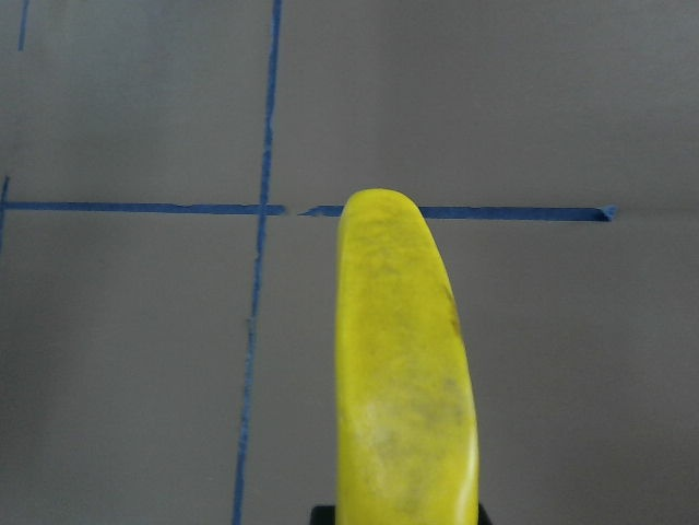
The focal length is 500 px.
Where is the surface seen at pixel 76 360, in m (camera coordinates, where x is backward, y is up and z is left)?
(-0.579, -0.114, 0.314)

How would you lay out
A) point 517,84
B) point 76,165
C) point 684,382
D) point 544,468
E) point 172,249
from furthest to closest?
1. point 76,165
2. point 172,249
3. point 517,84
4. point 544,468
5. point 684,382

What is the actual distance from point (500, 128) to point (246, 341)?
301 millimetres

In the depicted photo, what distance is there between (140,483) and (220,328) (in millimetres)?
190

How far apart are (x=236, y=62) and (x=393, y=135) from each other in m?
0.197

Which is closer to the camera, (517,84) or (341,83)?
(517,84)

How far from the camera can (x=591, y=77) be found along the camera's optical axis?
0.386 meters

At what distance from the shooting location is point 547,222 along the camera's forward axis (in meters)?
0.390

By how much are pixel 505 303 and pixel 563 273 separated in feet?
0.158

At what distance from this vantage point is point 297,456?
45.9 cm

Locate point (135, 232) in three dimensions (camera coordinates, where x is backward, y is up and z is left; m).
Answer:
(-0.558, 0.031, 0.237)

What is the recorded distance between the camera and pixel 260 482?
0.472 m

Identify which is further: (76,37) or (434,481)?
(76,37)

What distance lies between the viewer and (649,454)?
13.86 inches

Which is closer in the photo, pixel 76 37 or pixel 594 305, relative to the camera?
pixel 594 305

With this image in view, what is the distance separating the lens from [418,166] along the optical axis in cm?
43.4

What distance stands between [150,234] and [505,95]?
15.16 inches

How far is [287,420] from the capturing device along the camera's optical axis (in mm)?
466

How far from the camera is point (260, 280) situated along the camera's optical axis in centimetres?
48.9

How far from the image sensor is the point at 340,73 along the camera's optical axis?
47.2cm

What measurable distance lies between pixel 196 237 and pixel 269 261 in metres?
0.093

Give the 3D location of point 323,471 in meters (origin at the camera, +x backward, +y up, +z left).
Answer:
(-0.447, -0.187, 0.024)

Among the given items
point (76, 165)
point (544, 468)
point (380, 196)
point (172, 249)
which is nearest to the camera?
point (380, 196)
